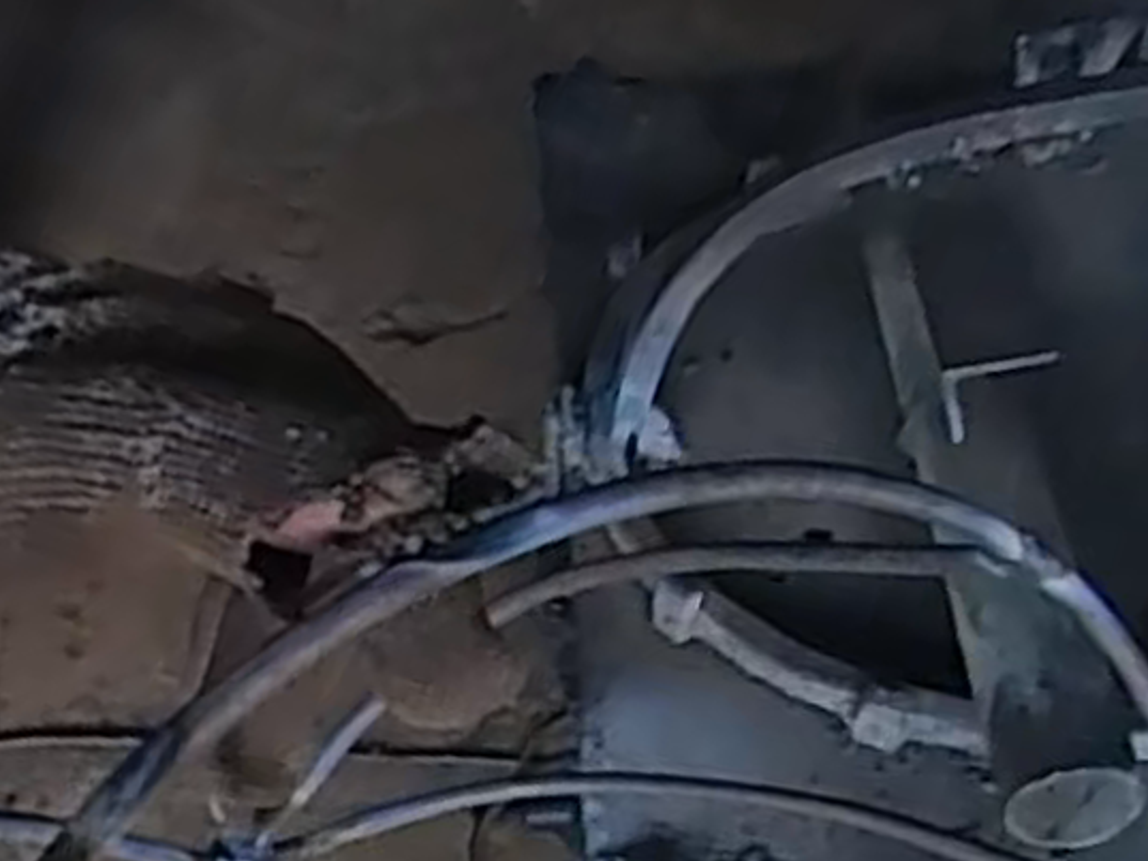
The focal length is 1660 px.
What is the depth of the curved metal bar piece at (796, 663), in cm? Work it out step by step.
Opposite edges: (649, 606), (986, 755)
Real size ≈ 9.3 cm
Size in pixels = sqrt((986 - 649)^2 + (755 - 606)^2) = 368 px
Depth = focal length * real size / size in pixels = 1660 * 9.3 / 368 = 42.0 cm
